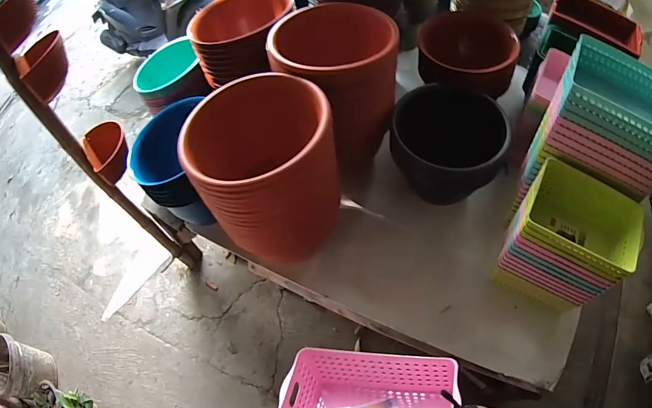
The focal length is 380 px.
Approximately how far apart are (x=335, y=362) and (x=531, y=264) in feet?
1.600

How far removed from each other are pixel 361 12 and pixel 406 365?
2.541 feet

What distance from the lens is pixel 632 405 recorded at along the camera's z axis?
1000 mm

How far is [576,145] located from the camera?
2.130 feet

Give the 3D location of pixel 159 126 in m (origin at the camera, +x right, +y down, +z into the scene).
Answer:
(-0.491, -0.234, 1.005)

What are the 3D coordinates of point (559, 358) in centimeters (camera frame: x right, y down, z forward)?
(61.5, 40.9, 80.4)

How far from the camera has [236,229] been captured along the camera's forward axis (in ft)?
2.804

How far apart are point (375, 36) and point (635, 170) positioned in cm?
64.9

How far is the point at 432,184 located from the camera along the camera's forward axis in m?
0.901

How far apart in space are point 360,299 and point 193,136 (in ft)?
1.972

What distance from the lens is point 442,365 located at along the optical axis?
21.35 inches

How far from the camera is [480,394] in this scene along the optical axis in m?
1.176

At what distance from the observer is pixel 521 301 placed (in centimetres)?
88.3

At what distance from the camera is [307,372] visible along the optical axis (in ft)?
2.046

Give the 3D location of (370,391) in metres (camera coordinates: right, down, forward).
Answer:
(0.068, 0.330, 0.604)

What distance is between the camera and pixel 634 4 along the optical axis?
2.299 m
